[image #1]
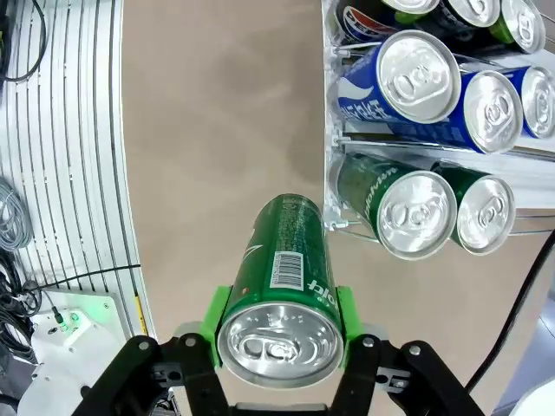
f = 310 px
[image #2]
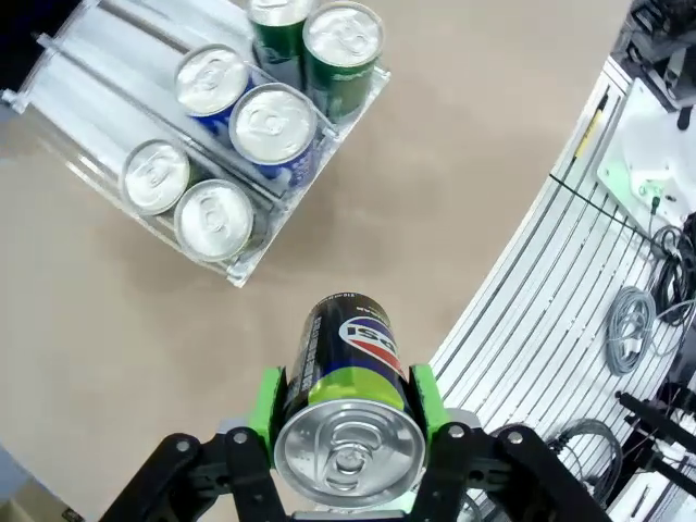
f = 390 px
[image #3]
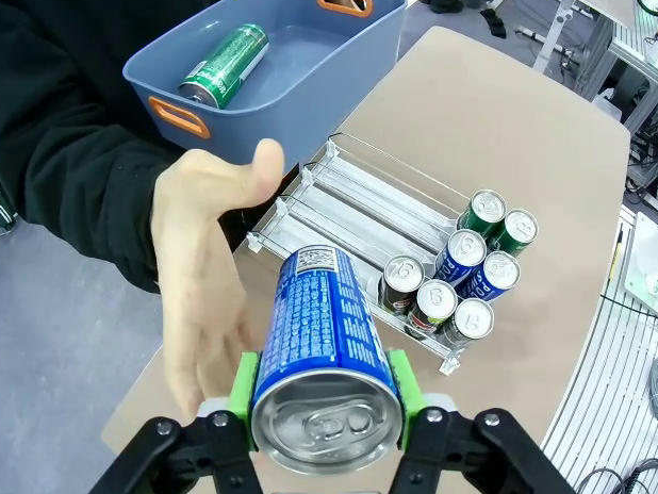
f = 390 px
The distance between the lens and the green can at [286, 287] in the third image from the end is 4.3 inches.
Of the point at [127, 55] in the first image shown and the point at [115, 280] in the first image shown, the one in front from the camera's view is the point at [127, 55] in the first image shown.
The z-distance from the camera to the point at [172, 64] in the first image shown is 10.4 inches.
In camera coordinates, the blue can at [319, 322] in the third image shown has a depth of 5.2 inches.
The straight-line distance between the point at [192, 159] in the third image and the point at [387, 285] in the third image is 12.2 inches.
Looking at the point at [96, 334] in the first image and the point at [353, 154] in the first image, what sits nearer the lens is the point at [353, 154] in the first image.
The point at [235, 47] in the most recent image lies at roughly 14.9 inches from the camera.
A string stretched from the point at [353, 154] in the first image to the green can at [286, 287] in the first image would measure 7.3 inches.
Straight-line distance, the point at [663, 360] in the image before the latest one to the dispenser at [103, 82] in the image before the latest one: 39.4 inches.
